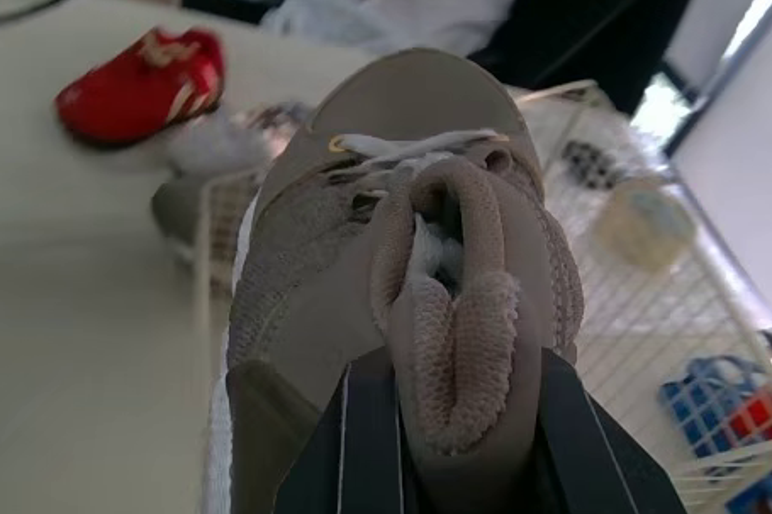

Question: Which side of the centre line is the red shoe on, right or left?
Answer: left

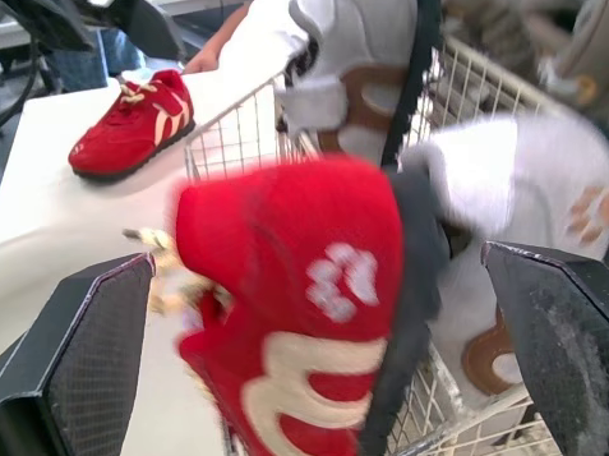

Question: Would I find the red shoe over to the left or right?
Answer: left

